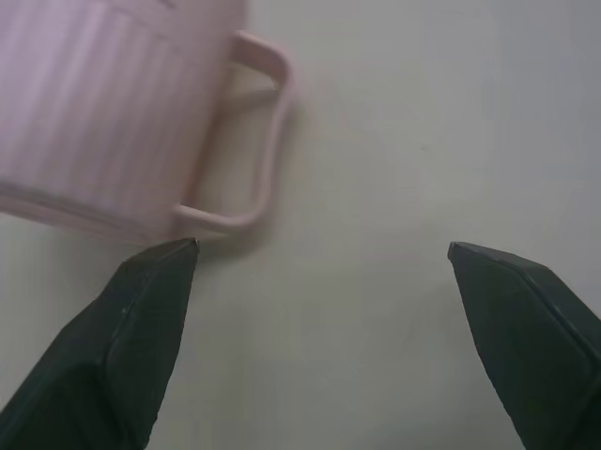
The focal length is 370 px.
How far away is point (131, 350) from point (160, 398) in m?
0.017

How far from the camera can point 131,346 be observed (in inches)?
2.40

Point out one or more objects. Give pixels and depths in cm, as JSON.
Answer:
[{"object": "mug", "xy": [122, 112], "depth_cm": 9.5}]

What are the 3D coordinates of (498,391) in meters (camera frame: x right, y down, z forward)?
(0.042, 0.035, 0.077)

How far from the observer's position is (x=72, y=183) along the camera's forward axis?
91mm

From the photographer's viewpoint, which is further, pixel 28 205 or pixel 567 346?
pixel 28 205

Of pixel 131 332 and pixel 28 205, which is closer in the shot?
pixel 131 332

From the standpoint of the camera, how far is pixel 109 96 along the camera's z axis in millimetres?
93

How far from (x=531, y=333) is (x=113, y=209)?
10.1cm

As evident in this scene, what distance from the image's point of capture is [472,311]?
8.9 centimetres

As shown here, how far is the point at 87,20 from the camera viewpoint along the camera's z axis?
8.8 cm

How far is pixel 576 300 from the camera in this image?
0.215 ft

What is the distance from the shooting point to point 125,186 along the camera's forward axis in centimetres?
9.9

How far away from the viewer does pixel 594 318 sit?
0.062m

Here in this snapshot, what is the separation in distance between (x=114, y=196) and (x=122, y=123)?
0.064ft

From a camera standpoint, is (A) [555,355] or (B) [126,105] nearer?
(A) [555,355]

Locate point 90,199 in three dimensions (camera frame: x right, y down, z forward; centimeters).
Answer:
(-5.4, -0.7, 9.4)

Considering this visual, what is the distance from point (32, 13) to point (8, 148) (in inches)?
1.25
